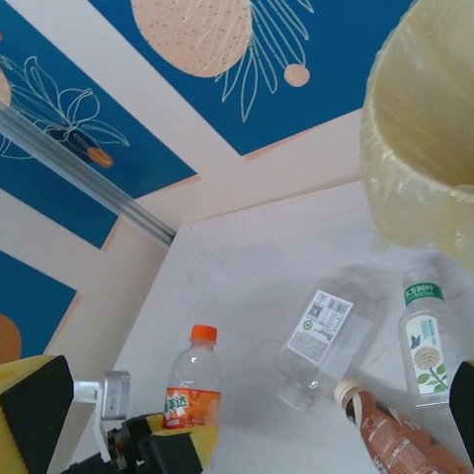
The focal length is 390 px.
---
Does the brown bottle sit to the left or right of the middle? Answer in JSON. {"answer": "right"}
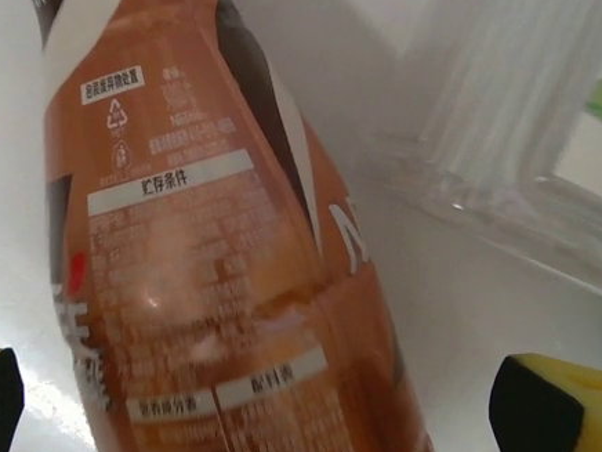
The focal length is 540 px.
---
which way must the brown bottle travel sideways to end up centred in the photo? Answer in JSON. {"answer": "right"}
